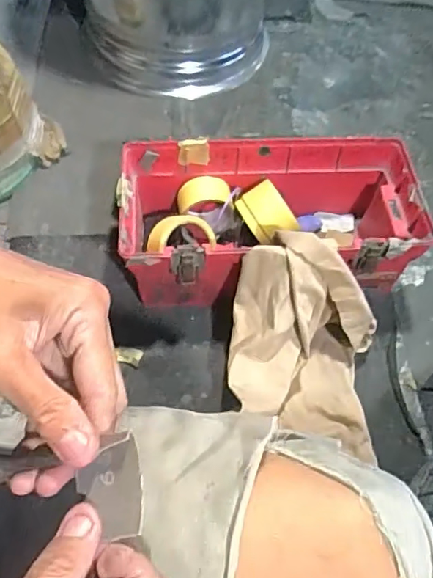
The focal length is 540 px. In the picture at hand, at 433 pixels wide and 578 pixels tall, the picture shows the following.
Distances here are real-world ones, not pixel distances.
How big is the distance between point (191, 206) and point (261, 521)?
60.8cm

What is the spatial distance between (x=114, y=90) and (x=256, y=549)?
1.000m

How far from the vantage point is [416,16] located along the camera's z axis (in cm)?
121.1

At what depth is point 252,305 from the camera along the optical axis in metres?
0.726

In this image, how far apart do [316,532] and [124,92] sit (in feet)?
3.239

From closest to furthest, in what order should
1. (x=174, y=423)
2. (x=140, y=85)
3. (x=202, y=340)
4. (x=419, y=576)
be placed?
(x=419, y=576), (x=174, y=423), (x=202, y=340), (x=140, y=85)

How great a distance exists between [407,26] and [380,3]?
133 mm

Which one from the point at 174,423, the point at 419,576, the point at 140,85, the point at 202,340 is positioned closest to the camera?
the point at 419,576

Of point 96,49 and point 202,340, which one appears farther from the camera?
point 96,49

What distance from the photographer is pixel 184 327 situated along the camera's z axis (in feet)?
2.672

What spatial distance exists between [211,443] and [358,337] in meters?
0.468

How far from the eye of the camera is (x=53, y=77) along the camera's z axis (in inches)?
43.59

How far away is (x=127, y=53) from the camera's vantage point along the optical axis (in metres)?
1.050

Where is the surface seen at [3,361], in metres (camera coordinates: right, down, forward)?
(-0.095, 0.032, 0.244)

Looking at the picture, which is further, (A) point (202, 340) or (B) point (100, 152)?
(B) point (100, 152)

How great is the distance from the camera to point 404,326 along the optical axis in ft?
2.731

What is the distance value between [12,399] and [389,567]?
0.662ft

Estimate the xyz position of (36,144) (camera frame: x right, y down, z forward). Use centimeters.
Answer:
(-31.3, -25.2, 92.8)

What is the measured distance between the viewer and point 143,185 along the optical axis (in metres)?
0.840

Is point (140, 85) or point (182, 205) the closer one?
point (182, 205)

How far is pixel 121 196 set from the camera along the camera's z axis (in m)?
0.720

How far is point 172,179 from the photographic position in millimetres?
830

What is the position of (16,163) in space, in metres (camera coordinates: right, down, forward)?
(-0.343, -0.215, 0.918)
